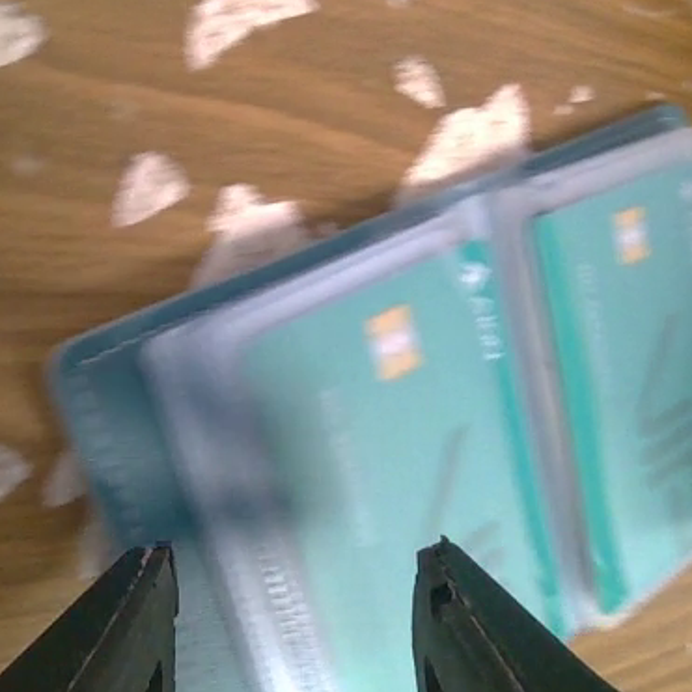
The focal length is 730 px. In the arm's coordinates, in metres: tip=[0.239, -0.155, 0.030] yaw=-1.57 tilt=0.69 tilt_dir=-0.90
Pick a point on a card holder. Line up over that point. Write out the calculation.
Card holder: pixel (101, 424)
Going straight down, the gripper lands at: (242, 562)
Offset right in the picture: about -0.019 m
Offset up in the picture: about 0.021 m
Picture right, in the arm's axes = (cos(yaw), sin(yaw)) = (cos(-1.57), sin(-1.57)) = (0.001, -1.000)
Picture up, in the arm's axes = (-sin(yaw), cos(yaw)) = (1.000, 0.001)
Move = offset right * picture right + offset up * picture up = -0.019 * (0.001, -1.000) + 0.021 * (1.000, 0.001) = (0.021, 0.019) m
New position = tip + move = (0.239, -0.155) + (0.021, 0.019) = (0.260, -0.136) m
Length of the move = sqrt(0.021^2 + 0.019^2) = 0.028 m
Lined up before moving (within 0.02 m)? 0.028 >= 0.02, so no
